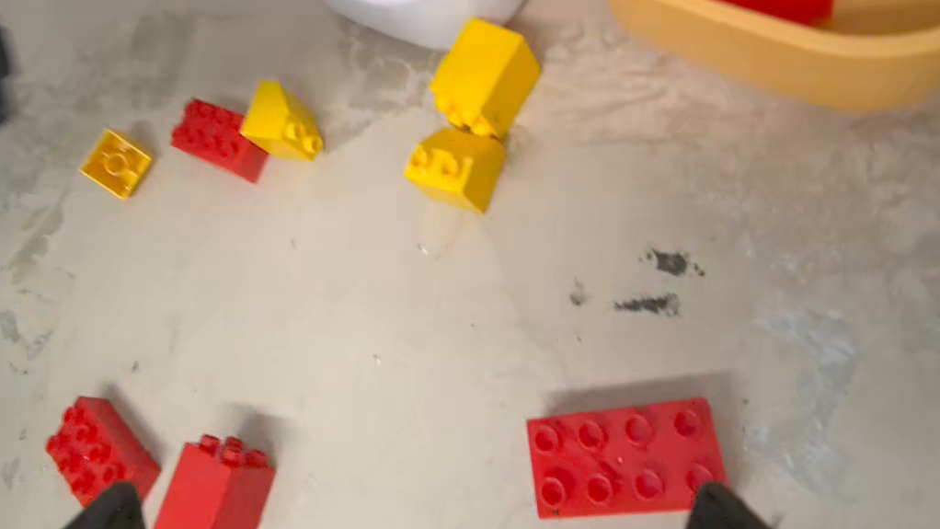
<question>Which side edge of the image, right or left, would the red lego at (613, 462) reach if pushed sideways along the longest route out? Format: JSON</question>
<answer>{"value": "left"}</answer>
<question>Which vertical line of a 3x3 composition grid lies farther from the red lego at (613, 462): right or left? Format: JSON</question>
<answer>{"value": "left"}</answer>
